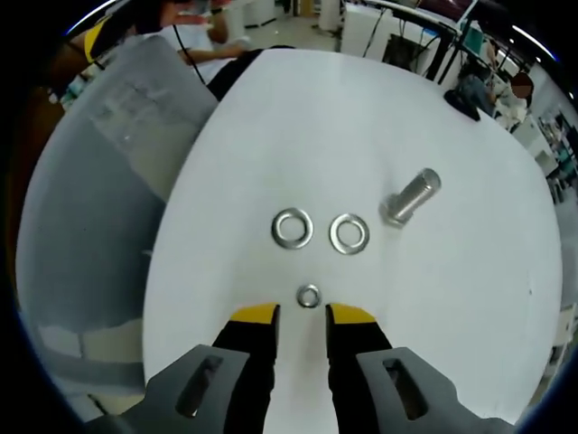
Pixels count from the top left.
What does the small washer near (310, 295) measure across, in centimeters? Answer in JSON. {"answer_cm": 1.9}
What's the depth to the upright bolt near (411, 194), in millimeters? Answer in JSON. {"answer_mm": 123}
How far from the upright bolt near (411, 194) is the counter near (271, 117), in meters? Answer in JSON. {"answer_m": 0.181}
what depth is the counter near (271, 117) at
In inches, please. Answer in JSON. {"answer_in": 8.3}
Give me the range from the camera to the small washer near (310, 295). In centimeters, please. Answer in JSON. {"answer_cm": 14.4}
